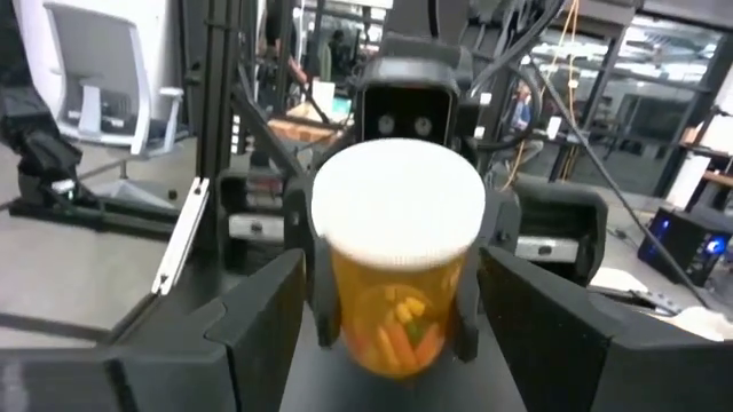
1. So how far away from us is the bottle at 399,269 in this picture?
0.081 meters
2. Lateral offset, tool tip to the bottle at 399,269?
left 0.003 meters
